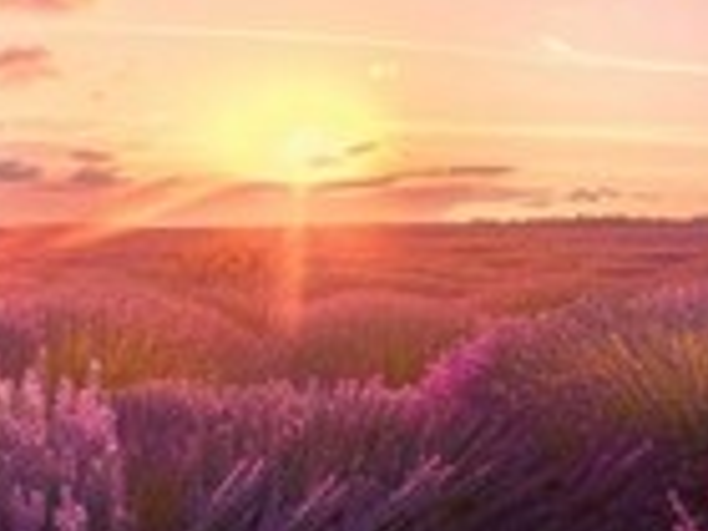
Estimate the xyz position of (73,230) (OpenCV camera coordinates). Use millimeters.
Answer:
(-7596, -969, 68449)

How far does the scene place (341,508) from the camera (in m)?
4.37

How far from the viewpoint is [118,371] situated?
8902mm

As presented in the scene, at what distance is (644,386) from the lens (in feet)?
21.2

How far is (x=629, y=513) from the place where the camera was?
517 cm

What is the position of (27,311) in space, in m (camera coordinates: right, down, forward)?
(-1.37, 0.19, 10.60)

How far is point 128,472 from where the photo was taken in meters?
4.53

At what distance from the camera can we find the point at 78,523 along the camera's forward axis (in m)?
3.68

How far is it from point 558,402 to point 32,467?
2.62 meters

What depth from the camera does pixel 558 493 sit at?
16.4ft

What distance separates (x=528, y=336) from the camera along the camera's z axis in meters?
7.89

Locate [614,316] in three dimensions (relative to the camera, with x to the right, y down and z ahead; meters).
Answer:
(0.85, 0.16, 8.21)

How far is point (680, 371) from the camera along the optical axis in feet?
21.9

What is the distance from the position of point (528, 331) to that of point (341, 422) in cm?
302
